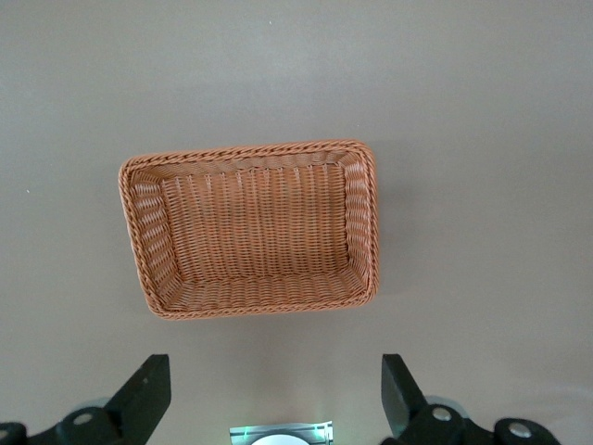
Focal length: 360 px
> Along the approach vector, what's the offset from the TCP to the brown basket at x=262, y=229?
15.5 inches
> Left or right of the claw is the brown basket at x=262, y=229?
left
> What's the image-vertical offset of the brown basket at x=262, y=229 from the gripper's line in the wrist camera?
0.9 inches up
